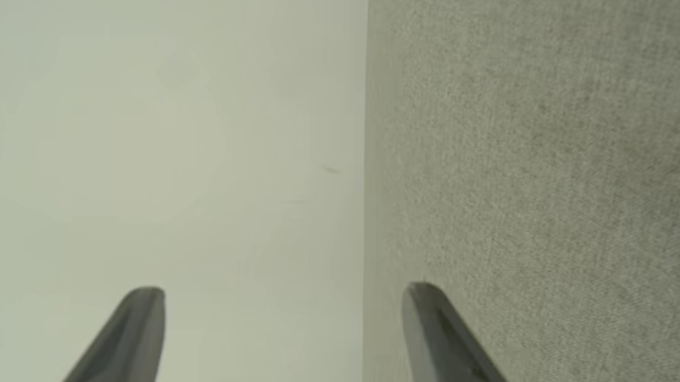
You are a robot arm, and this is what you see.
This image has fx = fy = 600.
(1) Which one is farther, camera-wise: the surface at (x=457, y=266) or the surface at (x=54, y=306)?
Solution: The surface at (x=54, y=306).
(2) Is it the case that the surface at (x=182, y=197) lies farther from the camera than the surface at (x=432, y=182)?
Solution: Yes.
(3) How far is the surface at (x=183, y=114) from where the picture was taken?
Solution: 60.9 cm.
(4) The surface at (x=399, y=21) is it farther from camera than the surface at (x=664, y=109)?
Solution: Yes.
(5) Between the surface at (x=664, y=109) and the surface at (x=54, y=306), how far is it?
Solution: 67.4 cm.
